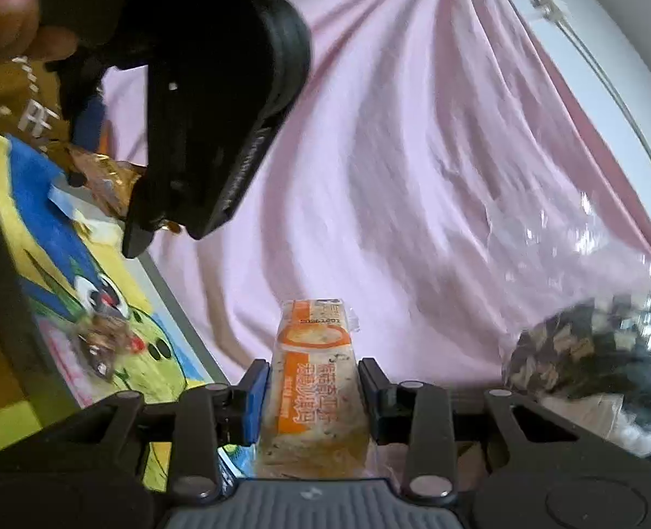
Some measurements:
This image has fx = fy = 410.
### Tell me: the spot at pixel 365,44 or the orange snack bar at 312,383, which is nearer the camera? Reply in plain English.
Going with the orange snack bar at 312,383.

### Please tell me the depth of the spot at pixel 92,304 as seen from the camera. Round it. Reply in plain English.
Its depth is about 30cm.

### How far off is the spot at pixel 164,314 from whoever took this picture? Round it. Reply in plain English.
It's roughly 41cm from the lens.

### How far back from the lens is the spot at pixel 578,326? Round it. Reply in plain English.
I'd estimate 34cm.

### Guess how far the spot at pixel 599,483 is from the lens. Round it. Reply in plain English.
It's about 5cm away.

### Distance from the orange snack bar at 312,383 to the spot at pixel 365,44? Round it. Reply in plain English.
Roughly 60cm in a straight line.

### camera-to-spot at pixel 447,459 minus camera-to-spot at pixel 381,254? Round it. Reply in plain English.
Something like -46cm.

